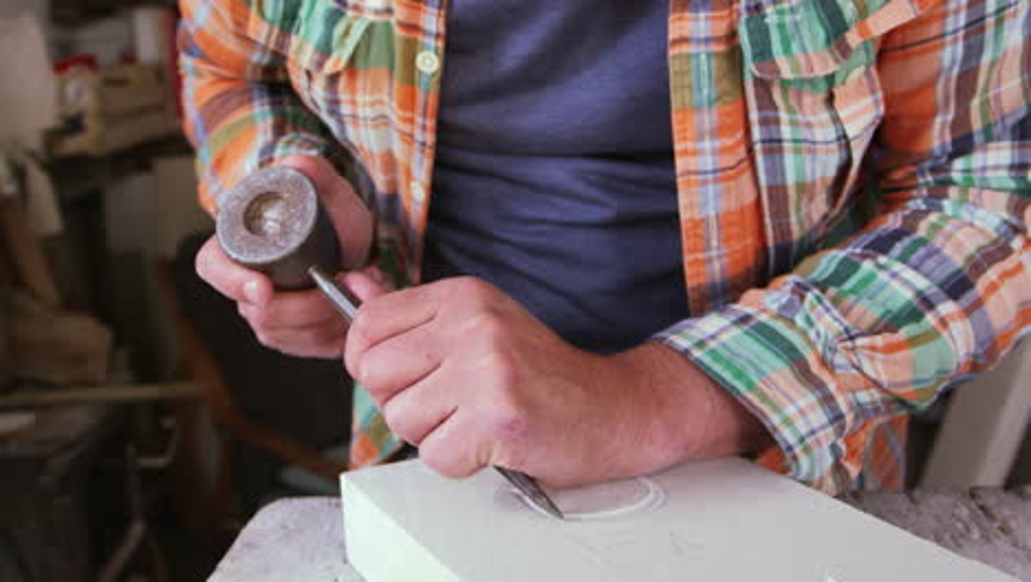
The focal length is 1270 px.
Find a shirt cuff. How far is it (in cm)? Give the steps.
Location: (789, 380)
Edges: (723, 307), (862, 468)
Size in the image = sqrt((862 - 723)**2 + (468 - 307)**2) = 213 px
Actual size ~ 12.0 cm
Distance from the camera = focal length * actual size / size in the image = 1270 * 12.0 / 213 = 71.5 cm
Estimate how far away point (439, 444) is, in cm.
63.3
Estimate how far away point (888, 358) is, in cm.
73.1
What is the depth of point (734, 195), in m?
0.785
